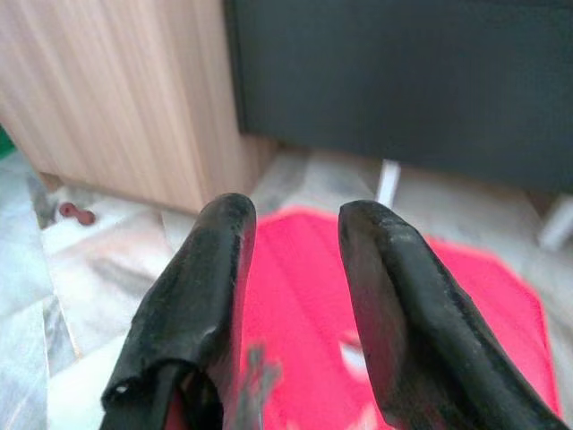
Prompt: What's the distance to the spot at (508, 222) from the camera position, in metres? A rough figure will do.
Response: 0.94 metres

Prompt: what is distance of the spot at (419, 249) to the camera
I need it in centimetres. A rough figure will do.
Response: 7 centimetres

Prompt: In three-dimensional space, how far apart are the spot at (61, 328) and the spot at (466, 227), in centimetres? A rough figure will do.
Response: 100 centimetres

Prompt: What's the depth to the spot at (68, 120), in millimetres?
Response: 814 millimetres

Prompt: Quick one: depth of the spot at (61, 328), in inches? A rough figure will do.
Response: 31 inches

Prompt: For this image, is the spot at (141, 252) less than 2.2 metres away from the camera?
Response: yes

